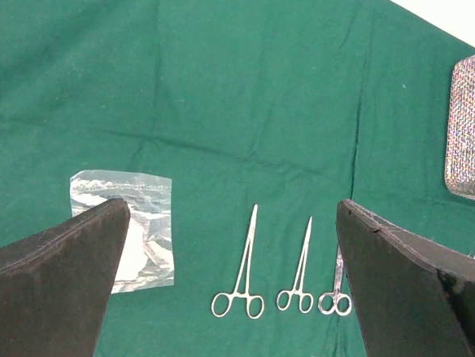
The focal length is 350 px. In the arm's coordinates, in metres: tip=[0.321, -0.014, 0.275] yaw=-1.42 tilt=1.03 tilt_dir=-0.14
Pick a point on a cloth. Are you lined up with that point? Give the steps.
Cloth: at (248, 81)
Going straight down, the gripper lands at: (136, 197)
Offset right in the image ≈ 0.134 m
Offset up in the image ≈ 0.149 m
Image right, in the arm's axes = (cos(yaw), sin(yaw)) = (cos(-1.42), sin(-1.42)) = (0.150, -0.989)
Image up, in the arm's axes = (-sin(yaw), cos(yaw)) = (0.989, 0.150)
Move = offset right × image right + offset up × image up = 0.134 × (0.150, -0.989) + 0.149 × (0.989, 0.150) = (0.167, -0.110) m
Target = tip + move = (0.321, -0.014) + (0.167, -0.110) = (0.488, -0.124) m
Length of the move = √(0.167² + (-0.110)²) = 0.200 m
Lined up (within 0.02 m)? 0.200 ≥ 0.02, so no
